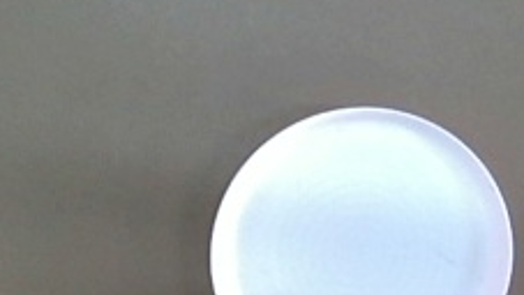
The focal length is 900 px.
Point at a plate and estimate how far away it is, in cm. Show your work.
Location: (358, 252)
Edge pixels: (211, 254), (511, 254)
Apparent size = 511 - 211 = 300 px
Real size ~ 18.7 cm
Depth = focal length * real size / apparent size = 900 * 18.7 / 300 = 56.1 cm
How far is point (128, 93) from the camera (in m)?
0.55
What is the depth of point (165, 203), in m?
0.56
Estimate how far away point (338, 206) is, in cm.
55.9
